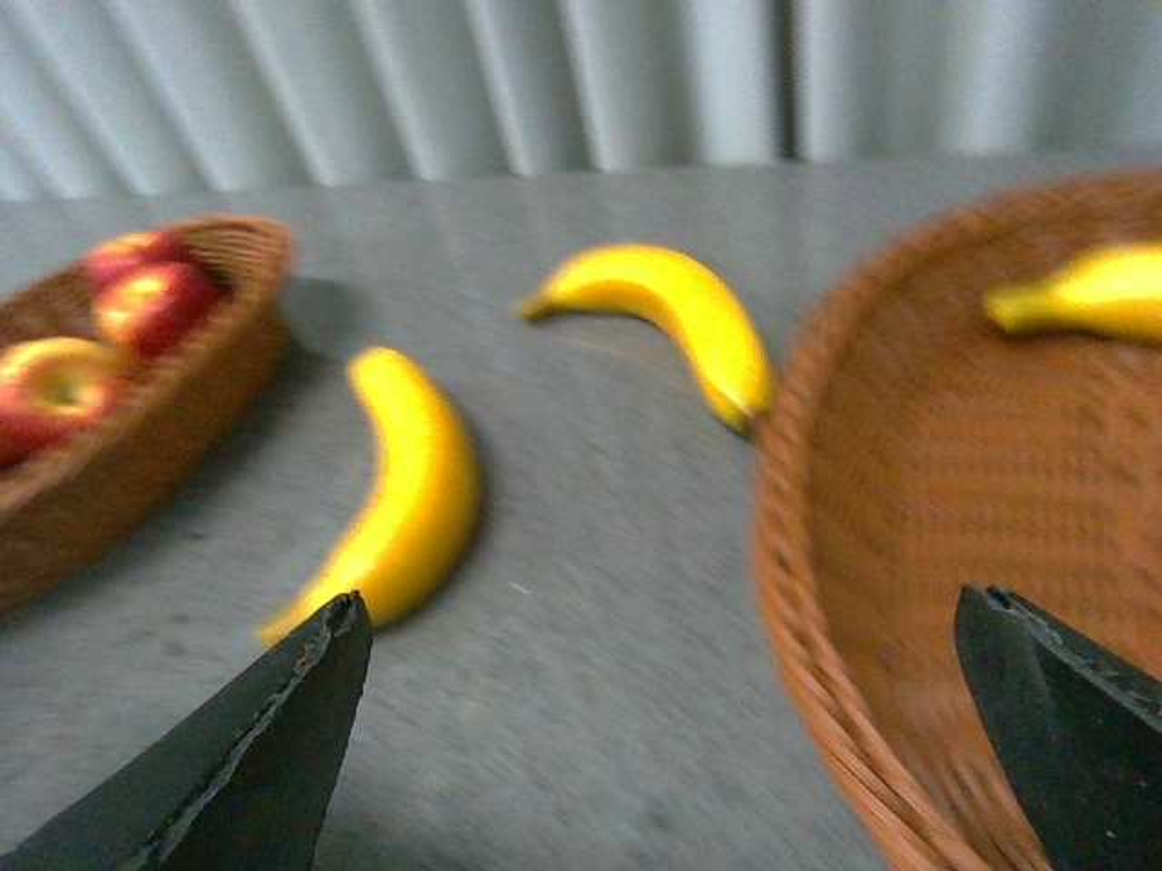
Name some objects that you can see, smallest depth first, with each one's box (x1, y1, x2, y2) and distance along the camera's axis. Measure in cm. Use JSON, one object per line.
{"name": "brown wicker basket", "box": [753, 172, 1162, 869], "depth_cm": 28.6}
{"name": "yellow banana", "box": [260, 348, 481, 646], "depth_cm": 28.7}
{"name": "yellow banana", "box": [984, 243, 1162, 343], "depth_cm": 28.9}
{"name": "brown wicker basket", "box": [0, 216, 294, 612], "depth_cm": 32.4}
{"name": "red apple", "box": [0, 338, 127, 465], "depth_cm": 36.9}
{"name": "yellow banana", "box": [516, 243, 773, 432], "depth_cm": 36.9}
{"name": "red apple", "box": [93, 263, 223, 359], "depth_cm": 41.0}
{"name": "red apple", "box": [82, 229, 198, 294], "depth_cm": 44.5}

